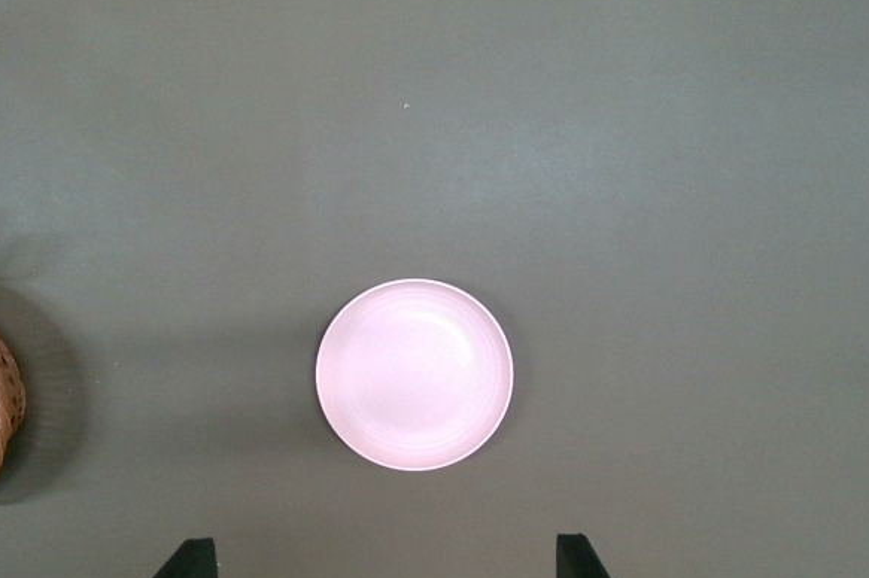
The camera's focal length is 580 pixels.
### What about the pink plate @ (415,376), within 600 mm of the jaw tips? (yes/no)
Yes.

